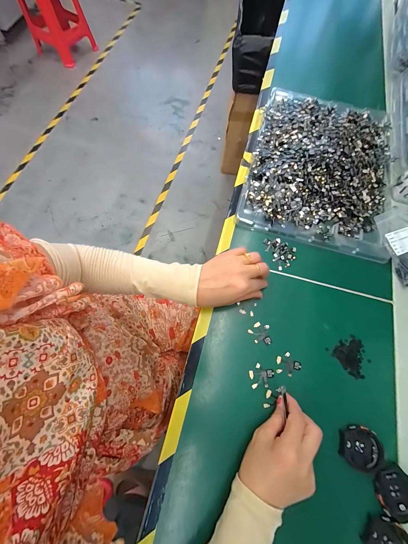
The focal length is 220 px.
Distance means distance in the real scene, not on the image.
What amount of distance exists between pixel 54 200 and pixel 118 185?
0.36 m

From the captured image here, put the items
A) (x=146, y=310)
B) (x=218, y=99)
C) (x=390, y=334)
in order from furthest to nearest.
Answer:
(x=218, y=99) → (x=146, y=310) → (x=390, y=334)

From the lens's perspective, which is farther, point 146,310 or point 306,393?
point 146,310

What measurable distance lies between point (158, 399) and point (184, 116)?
187.8 centimetres

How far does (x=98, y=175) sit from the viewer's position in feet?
4.37

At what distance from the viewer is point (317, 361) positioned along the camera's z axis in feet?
1.05

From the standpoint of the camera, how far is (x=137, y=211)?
127.1 cm

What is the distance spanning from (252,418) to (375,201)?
0.43m

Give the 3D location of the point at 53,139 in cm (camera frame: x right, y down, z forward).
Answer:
(-102.0, -89.8, 147.3)

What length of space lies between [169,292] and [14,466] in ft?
0.70

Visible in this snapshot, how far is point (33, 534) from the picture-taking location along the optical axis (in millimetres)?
158

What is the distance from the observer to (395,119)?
18.71 inches

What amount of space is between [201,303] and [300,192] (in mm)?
276

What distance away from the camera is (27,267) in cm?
19.8

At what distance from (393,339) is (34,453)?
1.541ft

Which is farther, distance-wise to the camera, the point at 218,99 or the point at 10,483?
the point at 218,99

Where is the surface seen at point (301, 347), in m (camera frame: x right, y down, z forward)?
(0.147, 0.113, 0.327)

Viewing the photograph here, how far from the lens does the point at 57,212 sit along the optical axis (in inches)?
47.45

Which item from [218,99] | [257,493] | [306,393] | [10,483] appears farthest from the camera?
[218,99]

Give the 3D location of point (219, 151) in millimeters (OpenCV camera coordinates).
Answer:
(106, -809, 1459)

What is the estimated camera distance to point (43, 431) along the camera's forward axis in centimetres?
21.0

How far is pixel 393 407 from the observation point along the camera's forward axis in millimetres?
302

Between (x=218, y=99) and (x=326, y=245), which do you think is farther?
(x=218, y=99)
